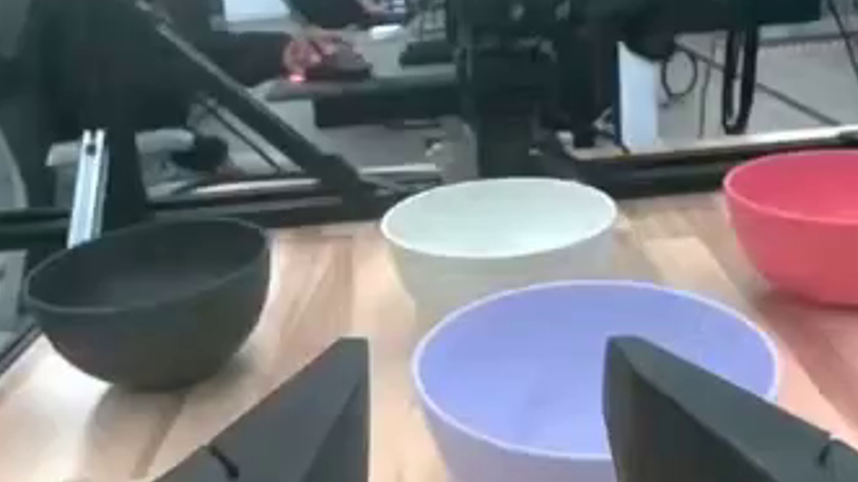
how far should the hand go to the side and up or down to be in front of the pale blue bowl at (584, 387)
Give it in centimetres. Roughly is fine.
right 8 centimetres; down 17 centimetres

Report the depth value at the pale blue bowl at (584, 387). Give it in centimetres. Roughly is fine.
~43 centimetres

